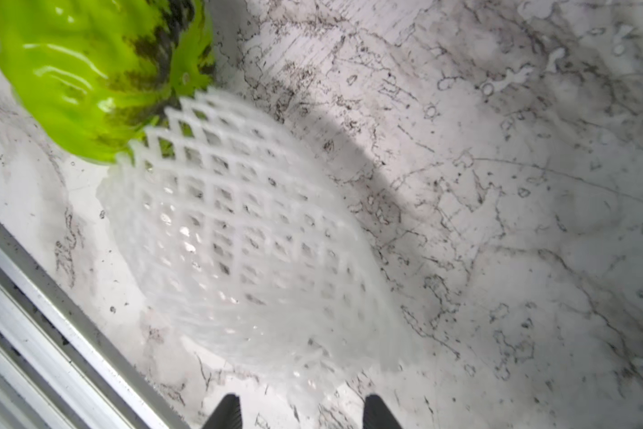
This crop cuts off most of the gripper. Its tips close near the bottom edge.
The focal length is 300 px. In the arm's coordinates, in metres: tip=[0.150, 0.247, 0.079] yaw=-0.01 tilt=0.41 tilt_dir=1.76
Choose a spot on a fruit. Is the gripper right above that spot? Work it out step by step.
Fruit: at (105, 47)
Spot straight below the gripper: (316, 336)
Error right in the image ≈ -0.061 m
Error up in the image ≈ 0.105 m
Image right, in the arm's axes = (cos(yaw), sin(yaw)) = (cos(-0.01), sin(-0.01)) = (1.000, -0.010)
Image up, in the arm's axes = (-sin(yaw), cos(yaw)) = (0.010, 1.000)
Move = error right × image right + error up × image up = -0.061 × (1.000, -0.010) + 0.105 × (0.010, 1.000) = (-0.060, 0.106) m
Target = tip + move = (0.150, 0.247) + (-0.060, 0.106) = (0.090, 0.353) m
Length of the move = √((-0.060)² + 0.106²) = 0.122 m
Lined up (within 0.02 m)? 0.122 ≥ 0.02, so no
